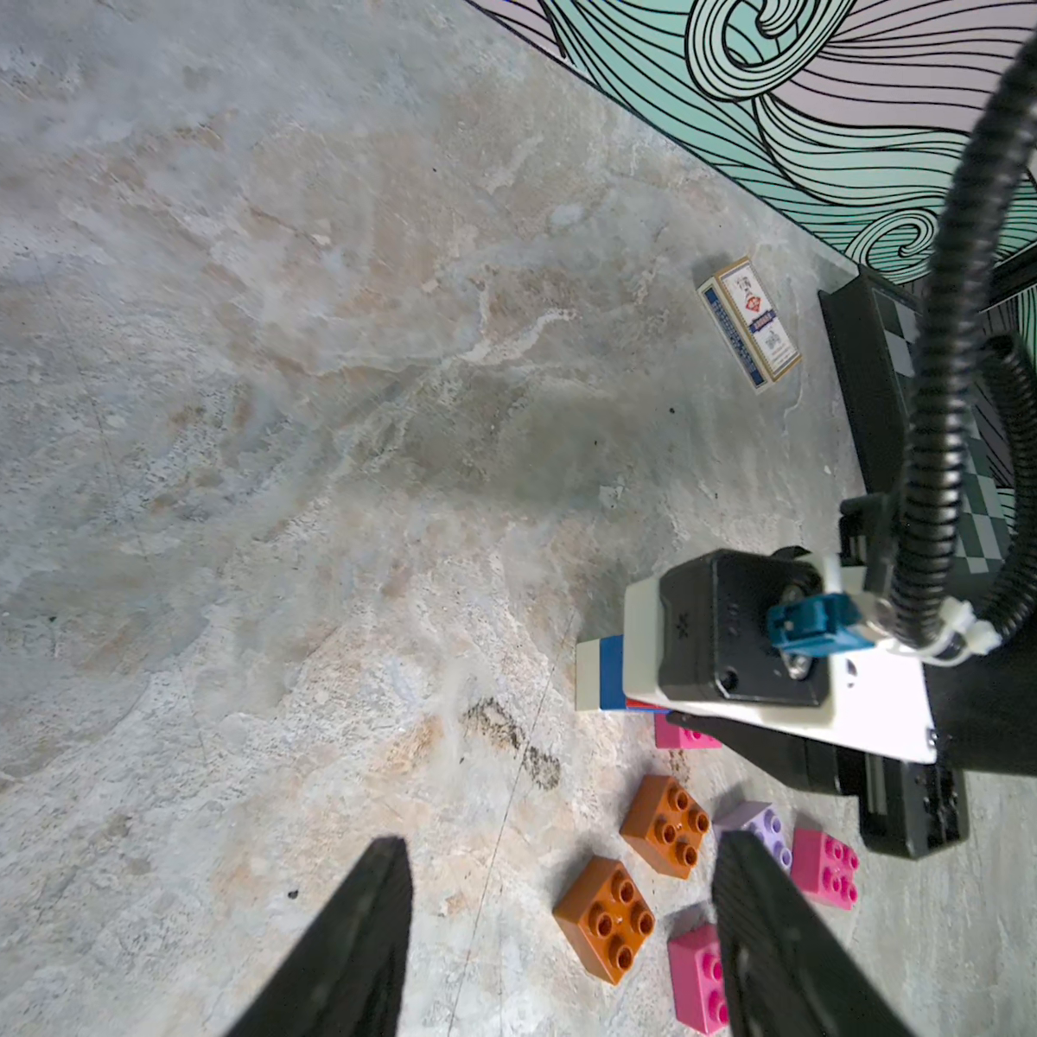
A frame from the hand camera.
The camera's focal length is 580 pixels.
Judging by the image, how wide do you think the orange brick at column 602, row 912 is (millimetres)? ~35 millimetres
